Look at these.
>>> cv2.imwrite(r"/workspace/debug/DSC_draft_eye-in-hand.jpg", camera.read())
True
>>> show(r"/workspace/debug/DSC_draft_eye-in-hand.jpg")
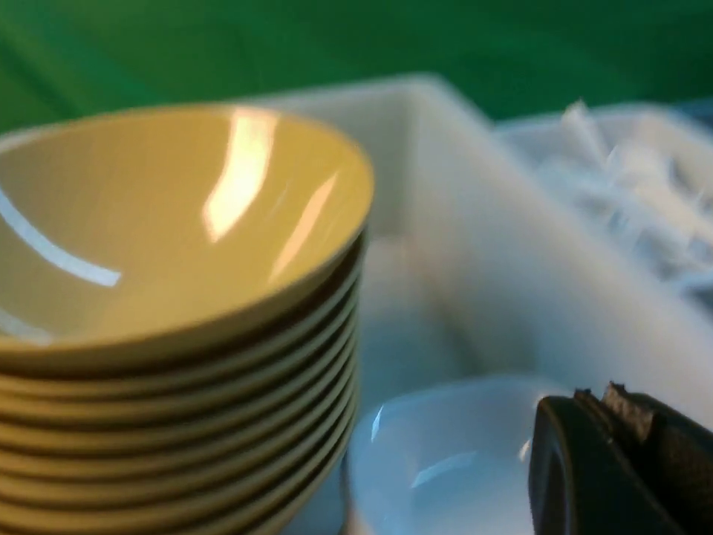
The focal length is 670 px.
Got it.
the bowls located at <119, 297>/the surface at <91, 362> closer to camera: the surface at <91, 362>
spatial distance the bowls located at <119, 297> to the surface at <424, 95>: 34.2 centimetres
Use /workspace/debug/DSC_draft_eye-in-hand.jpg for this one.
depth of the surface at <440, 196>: 58.0 centimetres
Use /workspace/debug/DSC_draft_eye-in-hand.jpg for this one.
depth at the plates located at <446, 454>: 34.6 centimetres
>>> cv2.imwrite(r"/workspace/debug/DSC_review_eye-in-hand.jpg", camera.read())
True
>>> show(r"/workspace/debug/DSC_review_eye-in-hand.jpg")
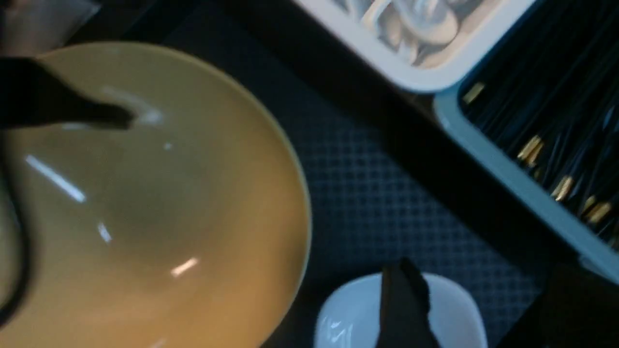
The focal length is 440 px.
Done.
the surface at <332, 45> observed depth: 36.5 centimetres
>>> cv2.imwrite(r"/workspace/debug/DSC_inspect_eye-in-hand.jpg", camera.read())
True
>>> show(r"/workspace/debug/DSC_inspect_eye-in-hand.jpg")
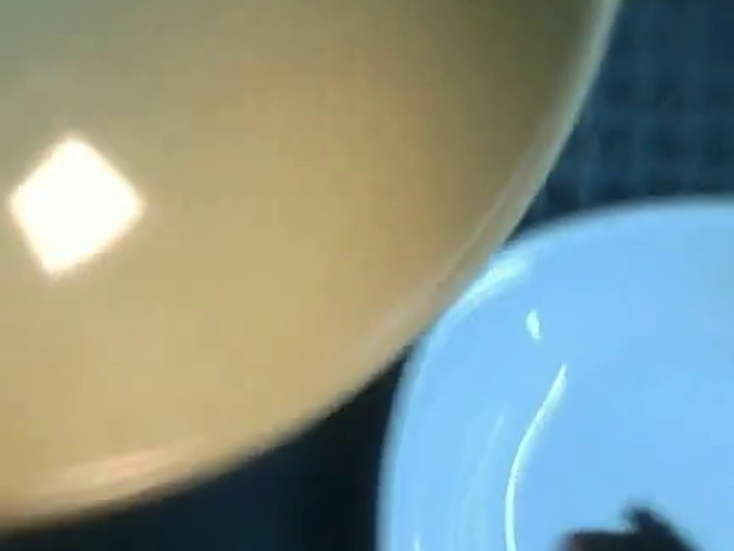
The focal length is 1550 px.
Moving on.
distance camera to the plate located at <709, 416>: 33.0 centimetres
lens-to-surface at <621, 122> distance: 33.6 centimetres
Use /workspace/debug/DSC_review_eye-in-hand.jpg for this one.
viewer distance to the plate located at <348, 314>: 34.3 centimetres
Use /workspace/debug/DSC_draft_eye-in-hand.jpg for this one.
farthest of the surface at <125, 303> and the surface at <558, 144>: the surface at <558, 144>
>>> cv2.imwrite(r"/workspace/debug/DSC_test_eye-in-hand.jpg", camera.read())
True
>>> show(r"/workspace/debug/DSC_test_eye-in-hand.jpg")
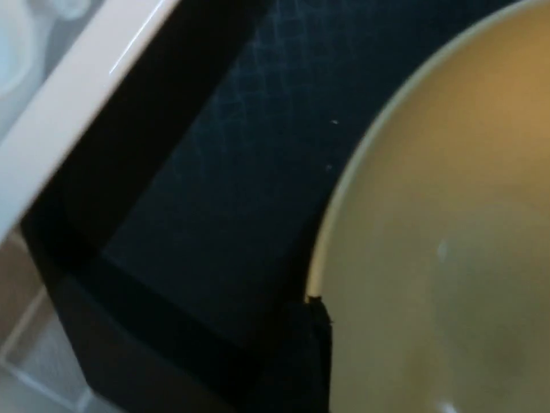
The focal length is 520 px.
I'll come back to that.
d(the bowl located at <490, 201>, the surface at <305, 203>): 8.4 centimetres
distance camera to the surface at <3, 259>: 23.8 centimetres
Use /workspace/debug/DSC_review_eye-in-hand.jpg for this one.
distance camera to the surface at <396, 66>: 25.4 centimetres
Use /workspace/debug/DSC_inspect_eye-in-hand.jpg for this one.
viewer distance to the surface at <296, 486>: 32.9 centimetres
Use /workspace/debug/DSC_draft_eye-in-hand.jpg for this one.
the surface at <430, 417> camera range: 35.4 centimetres
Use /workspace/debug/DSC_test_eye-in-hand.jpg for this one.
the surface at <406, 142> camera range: 19.8 centimetres
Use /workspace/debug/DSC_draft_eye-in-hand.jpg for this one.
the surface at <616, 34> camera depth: 65.6 centimetres
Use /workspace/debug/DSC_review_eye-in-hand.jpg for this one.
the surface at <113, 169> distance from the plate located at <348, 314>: 21.0 centimetres
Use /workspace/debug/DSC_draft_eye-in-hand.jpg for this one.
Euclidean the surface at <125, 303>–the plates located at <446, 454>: 19.6 centimetres
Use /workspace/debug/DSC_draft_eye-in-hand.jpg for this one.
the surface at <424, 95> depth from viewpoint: 60.4 centimetres
